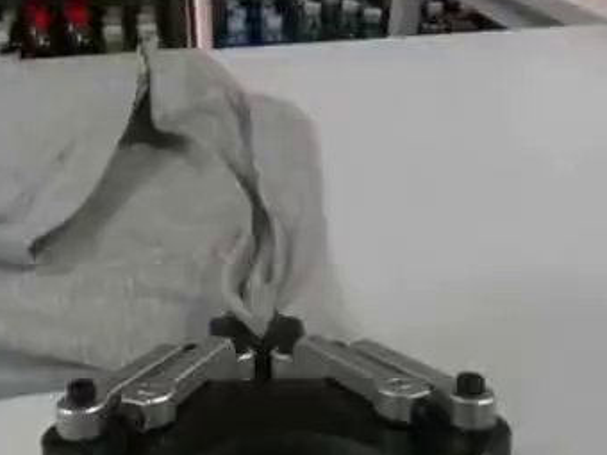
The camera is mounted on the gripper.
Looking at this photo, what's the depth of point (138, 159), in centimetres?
About 31.0cm.
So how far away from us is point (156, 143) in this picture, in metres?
About 0.325m.
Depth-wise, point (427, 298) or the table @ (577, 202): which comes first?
Point (427, 298) is in front.
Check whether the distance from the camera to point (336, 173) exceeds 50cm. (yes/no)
no
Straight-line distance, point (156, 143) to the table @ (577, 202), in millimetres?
It's about 225mm.
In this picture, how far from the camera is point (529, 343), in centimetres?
I'd estimate 23.5cm.
